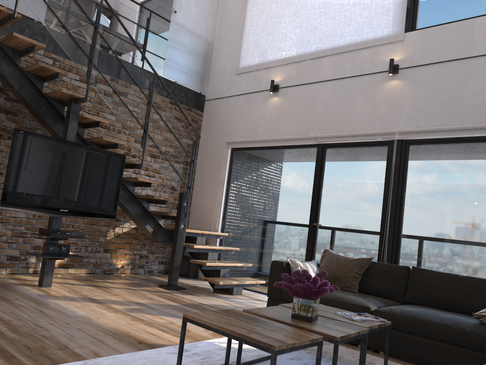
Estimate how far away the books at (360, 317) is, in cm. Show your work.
Edges: (335, 312), (386, 320)
Physical size ≈ 34.6 cm
Apparent size = √((386 − 335)² + (320 − 312)²) = 52 px
Focal length ≈ 420 px
Distance = focal length × physical size ÷ apparent size = 420 × 34.6 ÷ 52 = 279.5 cm
